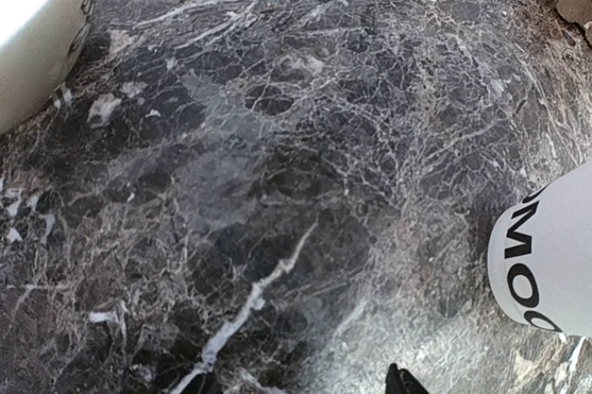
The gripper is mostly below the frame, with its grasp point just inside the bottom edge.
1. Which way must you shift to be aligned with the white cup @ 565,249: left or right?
Right.
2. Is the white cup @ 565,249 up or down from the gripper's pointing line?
Up.
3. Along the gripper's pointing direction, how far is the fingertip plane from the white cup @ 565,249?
2.3 centimetres.
